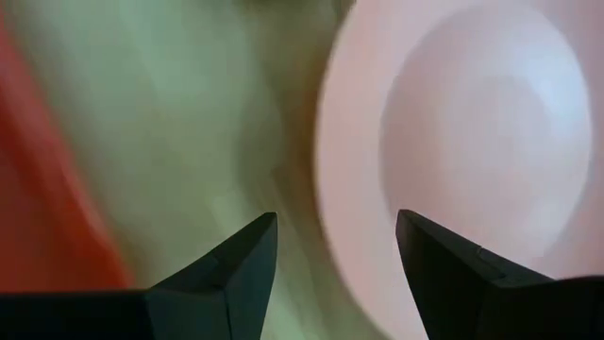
Q1. In the actual world, the point at column 179, row 15 is how far from the point at column 270, row 263? Report lengths in cm.
A1. They're about 10.3cm apart.

Q2. how far away is the point at column 259, row 137 from the camera in this shot
Report lengths in cm.
A2. It's 13.6cm away.

Q3. depth of the point at column 333, row 158
Report lengths in cm.
A3. The depth is 13.7cm.

Q4. The point at column 365, row 300 — depth? Report lengths in cm.
A4. Close to 14.6cm.

Q5. How far away from the viewer does the point at column 270, row 263 sit? Report lengths in cm.
A5. Its depth is about 9.1cm.

